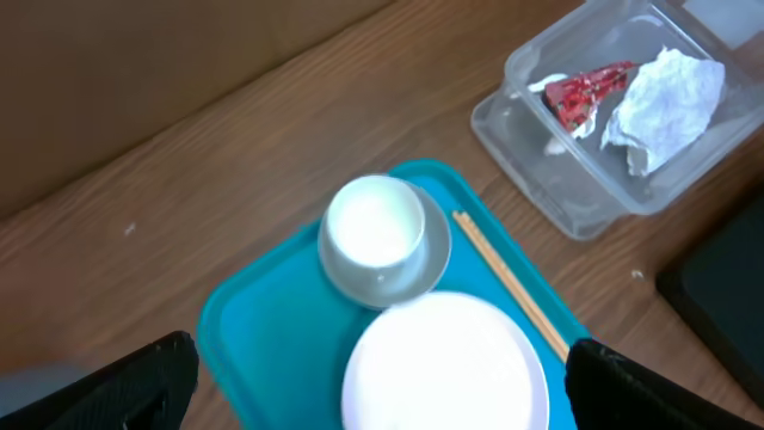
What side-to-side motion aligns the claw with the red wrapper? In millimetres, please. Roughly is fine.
right by 205 millimeters
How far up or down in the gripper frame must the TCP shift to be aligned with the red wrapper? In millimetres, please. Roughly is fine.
up by 8 millimeters
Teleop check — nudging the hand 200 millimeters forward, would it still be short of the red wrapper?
yes
